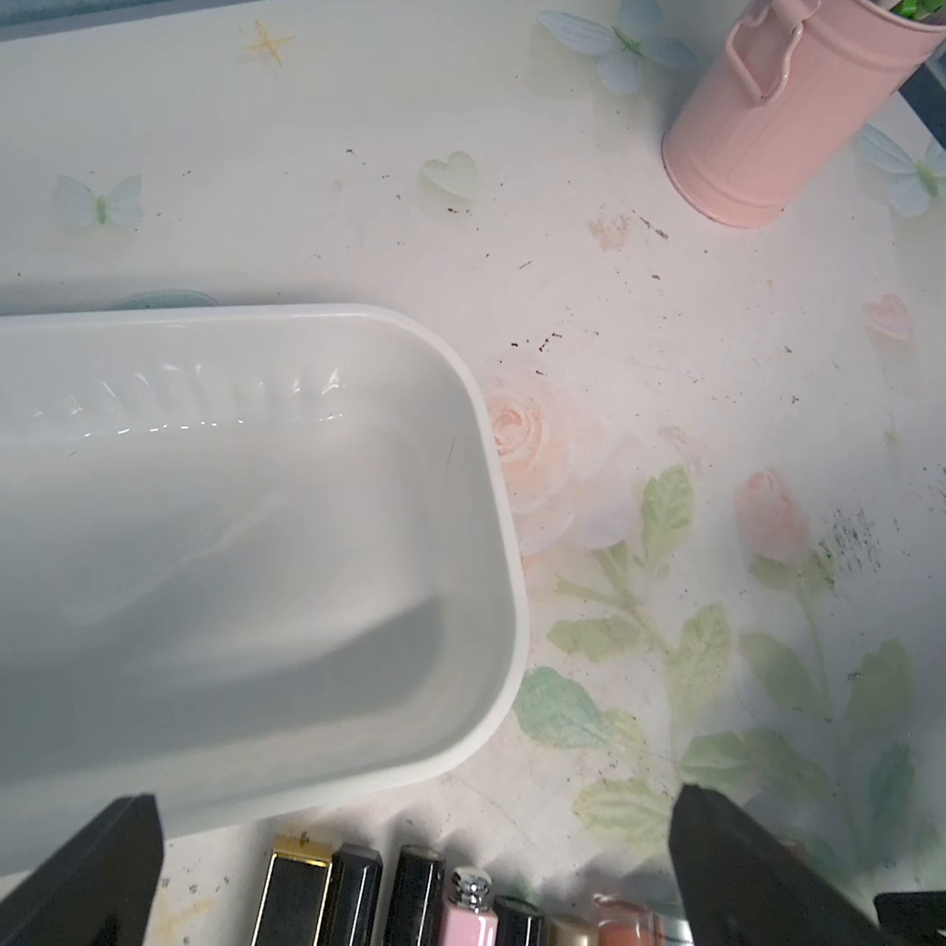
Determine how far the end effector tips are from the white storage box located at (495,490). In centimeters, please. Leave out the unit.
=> 12.2
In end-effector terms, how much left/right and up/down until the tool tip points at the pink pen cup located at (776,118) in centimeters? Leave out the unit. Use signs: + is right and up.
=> (19.5, 12.1)
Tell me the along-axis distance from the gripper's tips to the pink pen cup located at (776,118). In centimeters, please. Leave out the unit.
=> 28.6
